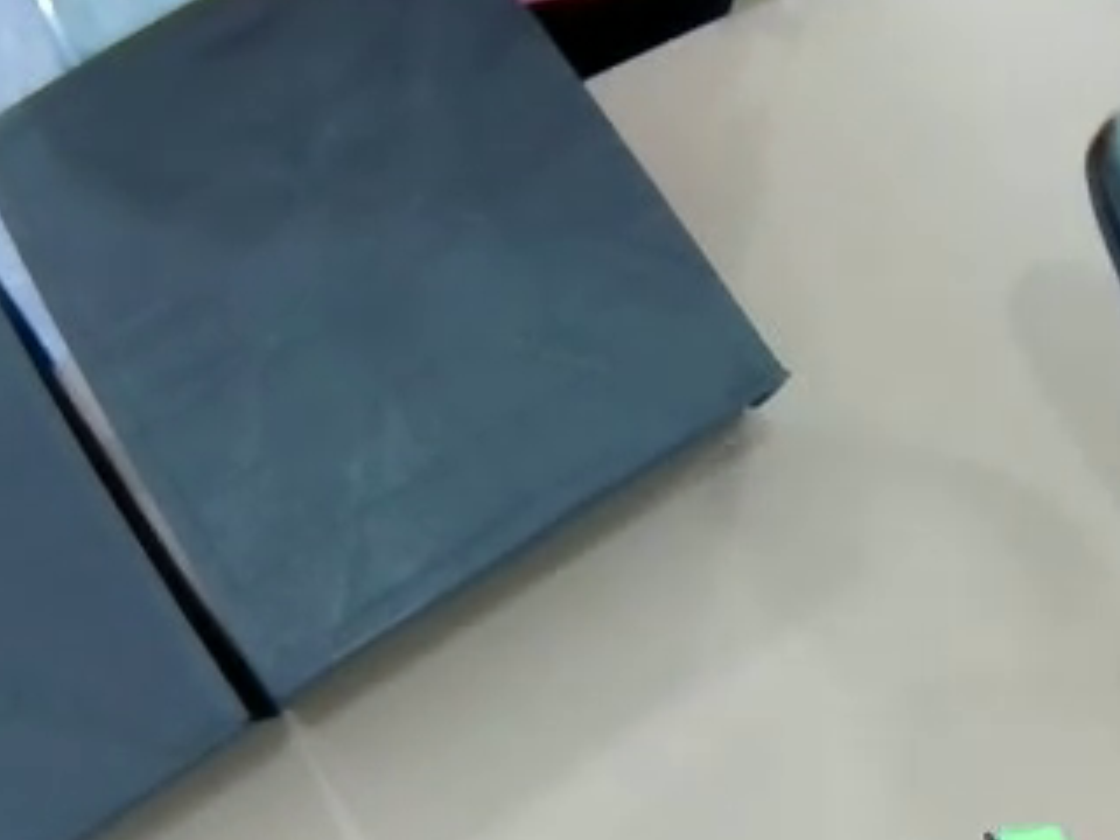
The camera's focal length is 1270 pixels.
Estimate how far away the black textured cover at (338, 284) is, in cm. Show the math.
Actual size: about 21.3 cm
Endpoints: (114, 426), (602, 119)
Apparent size = sqrt((602 - 114)^2 + (426 - 119)^2) = 577 px
Depth = focal length * actual size / apparent size = 1270 * 21.3 / 577 = 46.9 cm
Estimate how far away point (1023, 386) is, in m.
0.516
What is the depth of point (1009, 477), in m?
0.501
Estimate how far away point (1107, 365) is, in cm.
51.8
